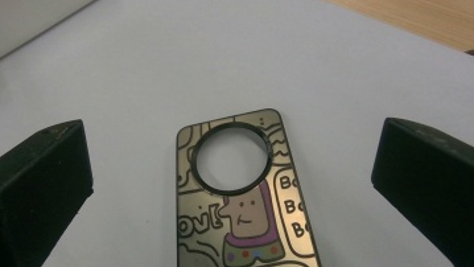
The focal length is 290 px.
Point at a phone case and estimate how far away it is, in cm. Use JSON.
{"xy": [247, 249], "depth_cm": 16.0}
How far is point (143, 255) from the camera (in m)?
0.184
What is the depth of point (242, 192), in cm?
17.8
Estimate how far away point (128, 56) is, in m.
0.308
